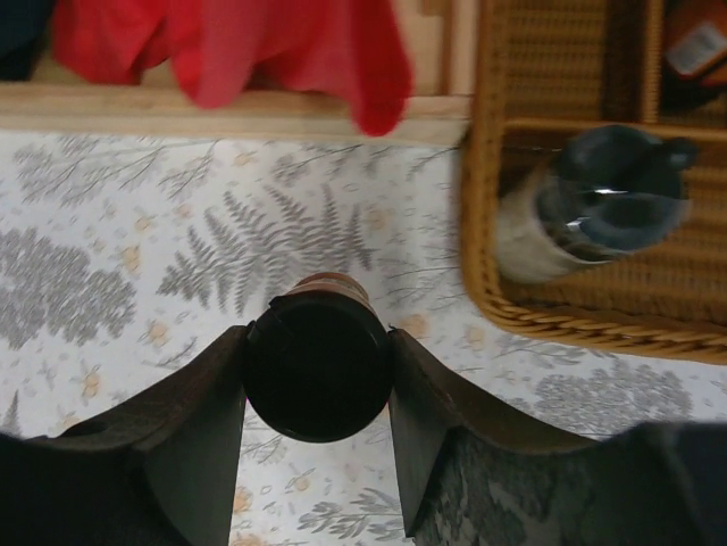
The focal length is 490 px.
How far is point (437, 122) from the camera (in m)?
0.309
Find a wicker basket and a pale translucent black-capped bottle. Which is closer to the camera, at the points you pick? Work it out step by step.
Wicker basket: pixel (561, 324), depth: about 28.0 cm
Pale translucent black-capped bottle: pixel (578, 205), depth: about 22.4 cm
Compare the depths: 22.4 < 28.0
Answer: pale translucent black-capped bottle
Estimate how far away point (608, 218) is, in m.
0.223
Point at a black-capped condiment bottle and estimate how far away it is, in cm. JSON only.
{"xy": [317, 362], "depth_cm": 12.8}
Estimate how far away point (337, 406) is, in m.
0.129
